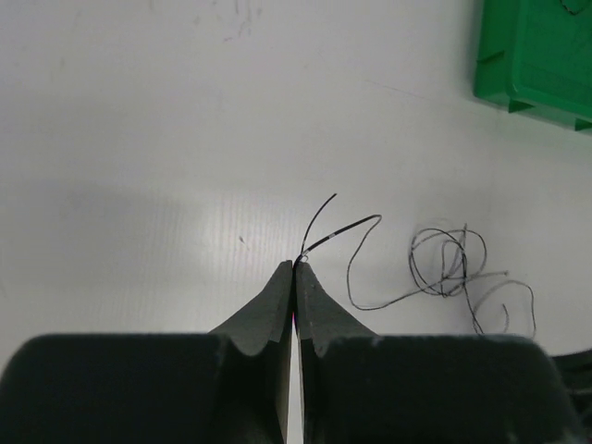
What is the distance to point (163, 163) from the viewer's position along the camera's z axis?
303 mm

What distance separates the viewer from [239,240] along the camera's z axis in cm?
33.0

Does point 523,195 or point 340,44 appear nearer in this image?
point 340,44

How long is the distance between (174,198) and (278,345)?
263mm

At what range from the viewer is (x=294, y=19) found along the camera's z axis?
1.101 feet

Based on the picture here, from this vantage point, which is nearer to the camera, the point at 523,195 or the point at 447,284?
the point at 447,284

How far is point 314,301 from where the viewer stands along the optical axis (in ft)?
0.328

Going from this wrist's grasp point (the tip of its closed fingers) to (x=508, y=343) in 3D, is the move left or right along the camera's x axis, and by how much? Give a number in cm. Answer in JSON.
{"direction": "right", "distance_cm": 2.1}

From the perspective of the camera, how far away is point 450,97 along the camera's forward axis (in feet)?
1.331

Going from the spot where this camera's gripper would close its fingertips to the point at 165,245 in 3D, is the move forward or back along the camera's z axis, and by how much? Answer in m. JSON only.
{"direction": "forward", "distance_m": 0.158}

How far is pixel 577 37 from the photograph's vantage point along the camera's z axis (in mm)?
474

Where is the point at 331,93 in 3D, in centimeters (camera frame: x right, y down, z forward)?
(3.2, -13.0, 35.3)

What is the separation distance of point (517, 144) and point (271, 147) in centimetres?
32.1

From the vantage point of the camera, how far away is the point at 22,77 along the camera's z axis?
0.265m

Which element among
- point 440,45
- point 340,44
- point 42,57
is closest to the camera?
point 42,57

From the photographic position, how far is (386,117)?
37.7cm

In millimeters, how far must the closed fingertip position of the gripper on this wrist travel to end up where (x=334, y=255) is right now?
220

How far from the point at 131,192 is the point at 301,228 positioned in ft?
0.499

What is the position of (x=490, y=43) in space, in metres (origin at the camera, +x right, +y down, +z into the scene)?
(0.211, -0.202, 0.393)

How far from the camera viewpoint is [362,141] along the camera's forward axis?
1.210 feet

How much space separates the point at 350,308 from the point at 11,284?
0.961 ft

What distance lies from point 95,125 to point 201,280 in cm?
15.2

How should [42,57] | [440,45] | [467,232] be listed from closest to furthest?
[42,57] < [440,45] < [467,232]

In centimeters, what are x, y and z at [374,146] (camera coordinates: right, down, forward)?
(7.8, -8.4, 37.4)

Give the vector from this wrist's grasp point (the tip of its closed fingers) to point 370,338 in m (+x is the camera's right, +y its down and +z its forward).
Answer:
(0.008, -0.007, -0.115)

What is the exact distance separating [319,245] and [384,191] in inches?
3.61

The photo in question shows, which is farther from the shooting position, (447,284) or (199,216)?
(447,284)
